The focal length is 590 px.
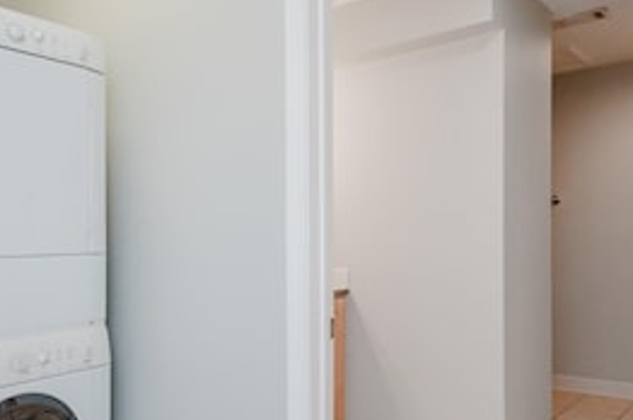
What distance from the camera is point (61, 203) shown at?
1.65 meters

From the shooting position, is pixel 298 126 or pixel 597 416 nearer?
pixel 298 126

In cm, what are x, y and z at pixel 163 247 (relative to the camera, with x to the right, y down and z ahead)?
(-52, 13, 189)

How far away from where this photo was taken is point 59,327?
5.33 feet

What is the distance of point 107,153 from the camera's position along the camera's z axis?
2.06 metres

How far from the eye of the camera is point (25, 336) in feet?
4.95

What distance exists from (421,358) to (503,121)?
1305 millimetres

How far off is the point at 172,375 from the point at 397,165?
2.06 metres

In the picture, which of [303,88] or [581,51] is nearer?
[303,88]

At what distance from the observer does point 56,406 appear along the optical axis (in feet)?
5.16

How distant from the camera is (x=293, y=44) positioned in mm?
1620

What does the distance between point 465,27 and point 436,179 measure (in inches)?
30.6

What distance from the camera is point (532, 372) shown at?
355 centimetres

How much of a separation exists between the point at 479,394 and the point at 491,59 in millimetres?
1703

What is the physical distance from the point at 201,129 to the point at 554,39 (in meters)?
3.52

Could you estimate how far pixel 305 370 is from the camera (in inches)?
62.1

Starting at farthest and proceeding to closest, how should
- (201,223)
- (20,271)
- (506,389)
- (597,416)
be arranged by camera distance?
(597,416) > (506,389) > (201,223) > (20,271)

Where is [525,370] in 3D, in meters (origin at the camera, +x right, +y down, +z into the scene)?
(1.06, 0.87, 3.44)

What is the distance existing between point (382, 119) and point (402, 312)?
1109mm

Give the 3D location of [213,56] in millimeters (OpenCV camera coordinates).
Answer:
(-328, -463, 1792)

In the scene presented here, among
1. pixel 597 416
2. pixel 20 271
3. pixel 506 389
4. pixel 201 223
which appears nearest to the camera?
pixel 20 271

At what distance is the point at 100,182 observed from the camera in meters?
1.79

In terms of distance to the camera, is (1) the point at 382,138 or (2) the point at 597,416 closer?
(1) the point at 382,138
